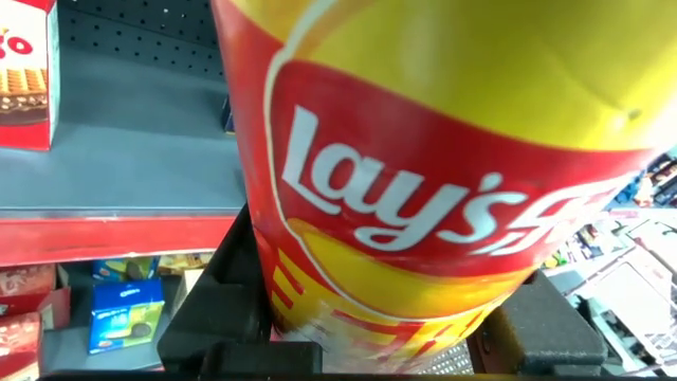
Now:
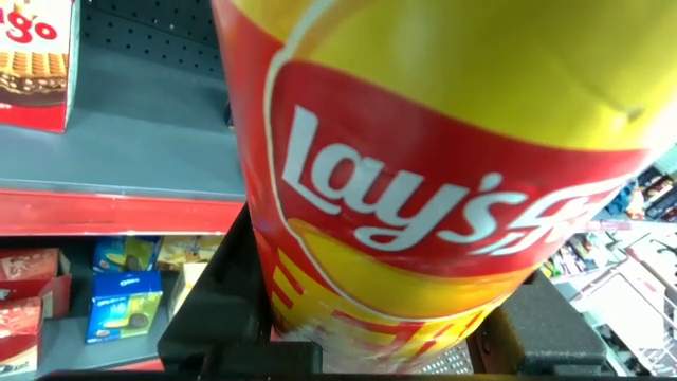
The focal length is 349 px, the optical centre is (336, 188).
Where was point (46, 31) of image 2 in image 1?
[20, 45]
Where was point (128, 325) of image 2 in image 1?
[131, 335]
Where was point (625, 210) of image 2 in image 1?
[633, 198]
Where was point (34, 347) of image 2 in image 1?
[34, 363]
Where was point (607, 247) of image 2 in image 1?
[613, 232]
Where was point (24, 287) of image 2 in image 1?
[22, 301]
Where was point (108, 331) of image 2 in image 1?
[110, 342]
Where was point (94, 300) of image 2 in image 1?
[94, 313]
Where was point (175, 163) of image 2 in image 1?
[169, 177]
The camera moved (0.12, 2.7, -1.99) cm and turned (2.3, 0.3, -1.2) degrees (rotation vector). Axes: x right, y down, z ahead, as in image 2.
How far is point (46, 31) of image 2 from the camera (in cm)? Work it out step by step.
In image 1: (20, 45)
Lens distortion: small
Without the rotation = (20, 45) rotated by (-2.3, -0.3, 1.2) degrees = (25, 54)
Disparity in y = 54 - 31 = 23 px
Pixels from centre = 54 - 188 = -134 px
Depth = (focal length * move down - pixels from centre * move ahead) / disparity = (349 * 2.7 - (-134) * (-1.99)) / 23 = (942.3 - 266.66) / 23 = 675.64 / 23 = 29.4 cm
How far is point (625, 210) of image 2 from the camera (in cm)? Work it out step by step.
In image 1: (633, 198)
Lens distortion: small
Without the rotation = (633, 198) rotated by (-2.3, -0.3, 1.2) degrees = (630, 218)
Disparity in y = 218 - 210 = 8 px, too small to triangulate
Depth by eye: about 121.8 cm
